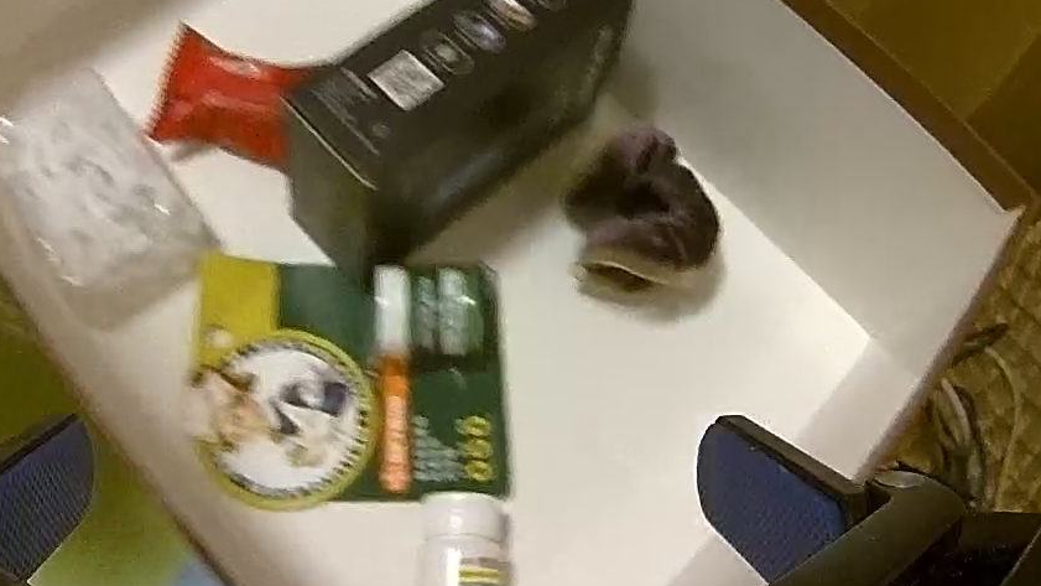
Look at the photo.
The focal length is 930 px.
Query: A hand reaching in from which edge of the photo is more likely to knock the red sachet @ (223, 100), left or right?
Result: left
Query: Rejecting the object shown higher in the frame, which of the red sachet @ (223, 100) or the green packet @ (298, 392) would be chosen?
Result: the green packet
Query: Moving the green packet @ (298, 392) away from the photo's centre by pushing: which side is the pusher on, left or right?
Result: right
